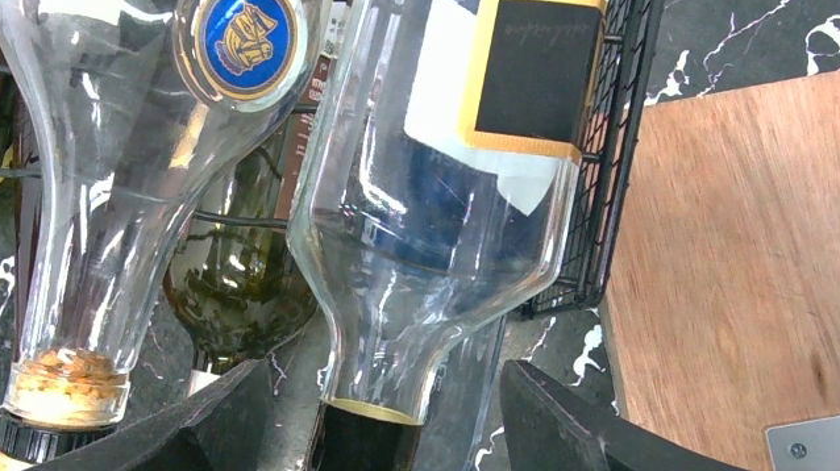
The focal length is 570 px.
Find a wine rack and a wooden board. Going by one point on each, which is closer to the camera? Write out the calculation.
Wine rack: at (635, 8), depth ≈ 18.2 cm
Wooden board: at (774, 321), depth ≈ 28.3 cm
Compare the depths: 18.2 < 28.3
Answer: wine rack
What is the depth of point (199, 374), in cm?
24.8
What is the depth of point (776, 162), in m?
0.287
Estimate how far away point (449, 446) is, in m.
0.232
